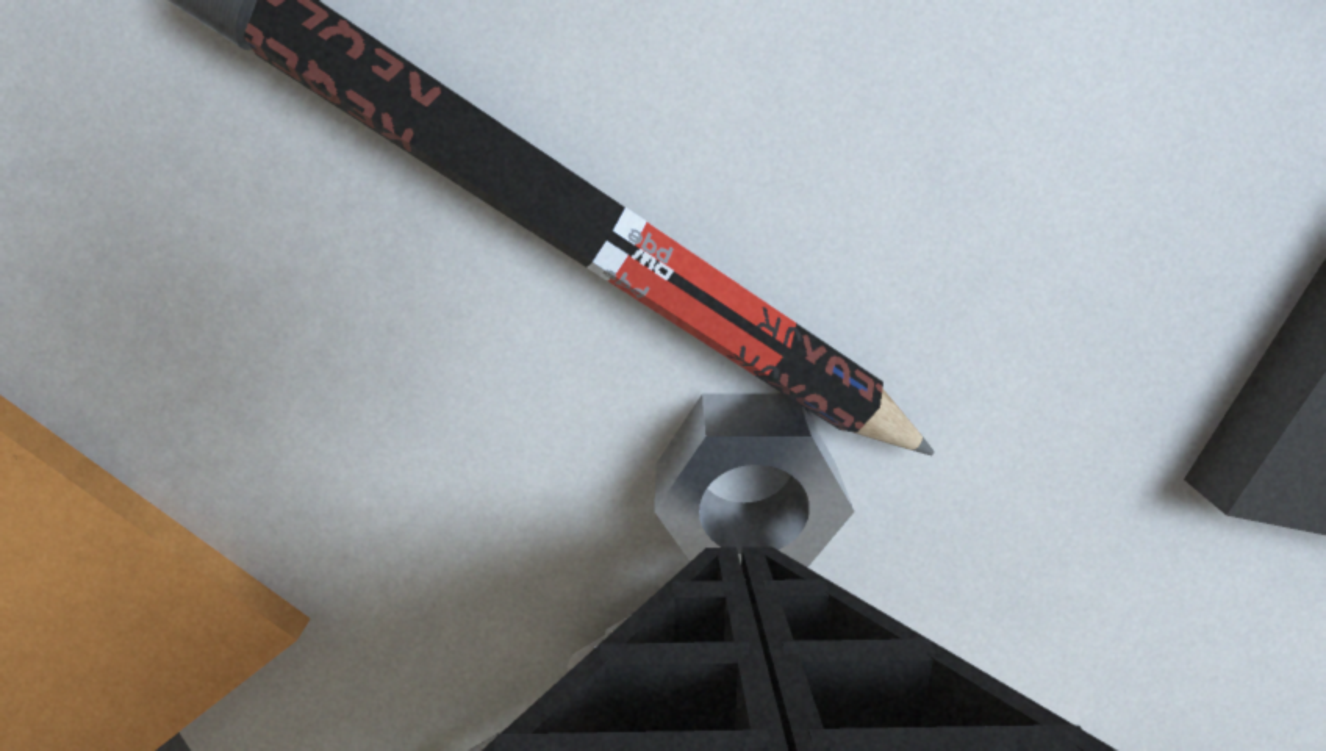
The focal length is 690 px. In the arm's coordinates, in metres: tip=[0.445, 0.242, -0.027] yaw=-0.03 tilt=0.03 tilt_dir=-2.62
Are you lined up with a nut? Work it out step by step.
Nut: pixel (743, 440)
Going straight down, the gripper lands at: (726, 479)
Gap right in the image ≈ 0.001 m
Gap up in the image ≈ 0.016 m
Image right, in the arm's axes = (cos(yaw), sin(yaw)) = (cos(-0.03), sin(-0.03)) = (1.000, -0.030)
Image up, in the arm's axes = (-sin(yaw), cos(yaw)) = (0.030, 1.000)
Move = gap right × image right + gap up × image up = 0.001 × (1.000, -0.030) + 0.016 × (0.030, 1.000) = (0.001, 0.016) m
Target = tip + move = (0.445, 0.242) + (0.001, 0.016) = (0.446, 0.258) m
Distance to move = √(0.001² + 0.016²) = 0.016 m
Lined up (within 0.02 m)? 0.016 < 0.02, so yes
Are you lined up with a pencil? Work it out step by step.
Pencil: pixel (555, 205)
Going straight down, the gripper lands at: (726, 479)
Gap right in the image ≈ -0.023 m
Gap up in the image ≈ 0.048 m
Image right, in the arm's axes = (cos(yaw), sin(yaw)) = (cos(-0.03), sin(-0.03)) = (1.000, -0.030)
Image up, in the arm's axes = (-sin(yaw), cos(yaw)) = (0.030, 1.000)
Move = gap right × image right + gap up × image up = -0.023 × (1.000, -0.030) + 0.048 × (0.030, 1.000) = (-0.022, 0.049) m
Target = tip + move = (0.445, 0.242) + (-0.022, 0.049) = (0.423, 0.291) m
Distance to move = √((-0.022)² + 0.049²) = 0.054 m
Lined up (within 0.02 m)? 0.054 ≥ 0.02, so no
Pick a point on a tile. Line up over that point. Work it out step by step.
Tile: pixel (113, 607)
Going straight down, the gripper lands at: (726, 479)
Gap right in the image ≈ -0.108 m
Gap up in the image ≈ -0.023 m
Image right, in the arm's axes = (cos(yaw), sin(yaw)) = (cos(-0.03), sin(-0.03)) = (1.000, -0.030)
Image up, in the arm's axes = (-sin(yaw), cos(yaw)) = (0.030, 1.000)
Move = gap right × image right + gap up × image up = -0.108 × (1.000, -0.030) + (-0.023) × (0.030, 1.000) = (-0.109, -0.020) m
Target = tip + move = (0.445, 0.242) + (-0.109, -0.020) = (0.336, 0.222) m
Distance to move = √((-0.109)² + (-0.020)²) = 0.111 m
Lined up before moving (within 0.02 m)? 0.111 ≥ 0.02, so no
